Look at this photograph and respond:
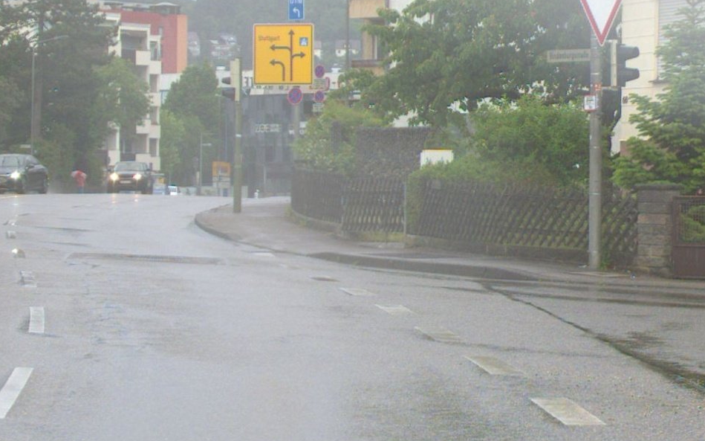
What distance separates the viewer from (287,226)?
135 feet

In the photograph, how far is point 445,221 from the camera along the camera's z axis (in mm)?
35860

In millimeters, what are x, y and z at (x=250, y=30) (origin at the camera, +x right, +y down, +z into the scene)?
(-2489, -4638, 62482)

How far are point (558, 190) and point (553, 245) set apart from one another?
3040mm

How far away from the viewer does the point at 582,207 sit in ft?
106

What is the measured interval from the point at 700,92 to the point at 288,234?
9.56 m

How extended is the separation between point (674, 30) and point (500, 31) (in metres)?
4.88

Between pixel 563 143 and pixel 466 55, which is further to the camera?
pixel 466 55

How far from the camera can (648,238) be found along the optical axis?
31556 mm

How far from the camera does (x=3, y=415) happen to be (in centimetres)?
1385

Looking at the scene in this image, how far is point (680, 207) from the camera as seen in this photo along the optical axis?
31.0 metres

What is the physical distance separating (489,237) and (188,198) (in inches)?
1131

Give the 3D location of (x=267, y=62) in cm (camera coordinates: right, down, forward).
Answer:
(-209, -386, 6244)

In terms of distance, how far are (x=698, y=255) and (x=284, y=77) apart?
107 feet

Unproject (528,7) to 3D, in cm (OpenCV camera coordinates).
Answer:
(292, -351, 4210)

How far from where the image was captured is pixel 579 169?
36329mm

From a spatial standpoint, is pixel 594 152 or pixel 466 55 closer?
pixel 594 152

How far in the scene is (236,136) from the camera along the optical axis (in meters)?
62.5

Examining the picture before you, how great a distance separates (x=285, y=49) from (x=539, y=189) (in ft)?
98.2

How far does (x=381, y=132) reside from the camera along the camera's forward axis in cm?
5318
